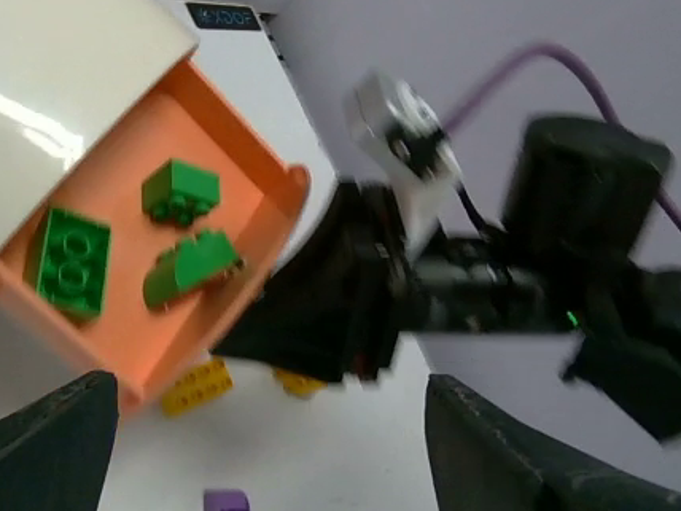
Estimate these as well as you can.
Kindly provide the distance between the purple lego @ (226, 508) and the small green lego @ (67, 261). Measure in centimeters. 28.8 centimetres
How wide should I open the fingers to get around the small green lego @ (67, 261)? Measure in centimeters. 3.5 centimetres
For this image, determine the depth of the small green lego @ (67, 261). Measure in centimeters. 28.2 centimetres
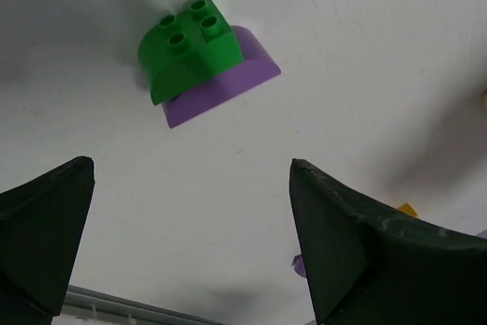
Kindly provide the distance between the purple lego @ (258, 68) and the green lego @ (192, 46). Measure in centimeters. 3.7 centimetres
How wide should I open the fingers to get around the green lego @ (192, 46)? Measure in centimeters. 4.6 centimetres
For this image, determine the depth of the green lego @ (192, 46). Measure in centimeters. 16.4 centimetres
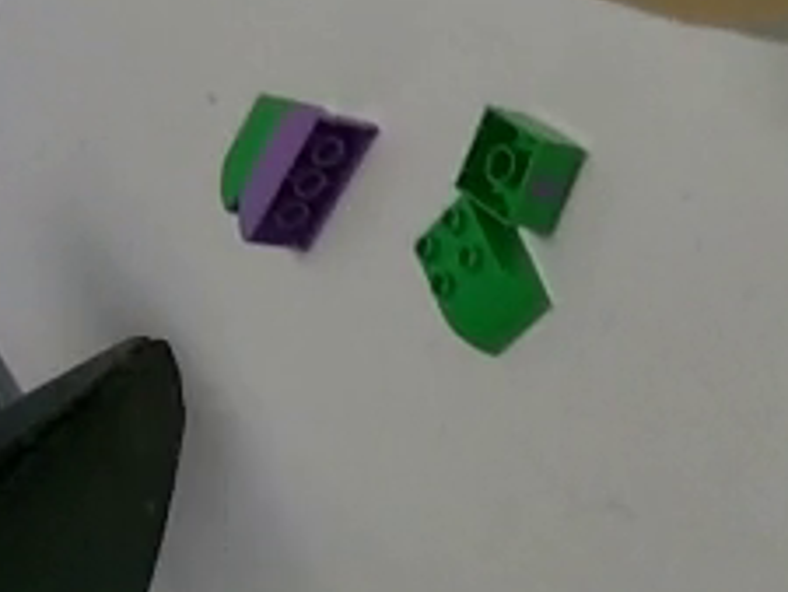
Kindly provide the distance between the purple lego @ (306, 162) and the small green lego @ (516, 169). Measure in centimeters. 11.6 centimetres
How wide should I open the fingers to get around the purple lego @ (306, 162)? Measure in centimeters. 3.6 centimetres
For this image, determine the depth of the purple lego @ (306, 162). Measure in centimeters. 53.9 centimetres
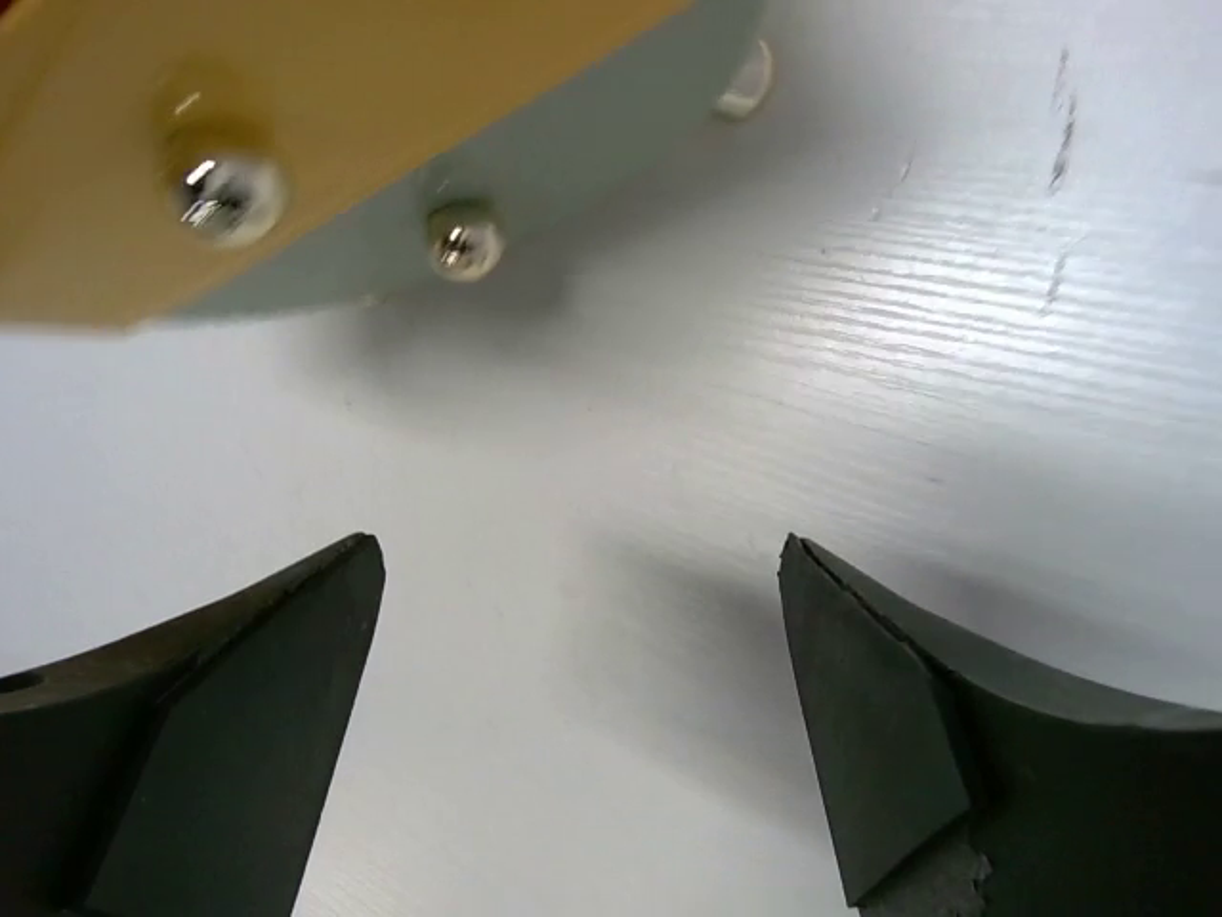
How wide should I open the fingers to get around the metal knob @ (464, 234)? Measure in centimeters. 2.1 centimetres
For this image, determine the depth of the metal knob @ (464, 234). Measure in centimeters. 20.5 centimetres
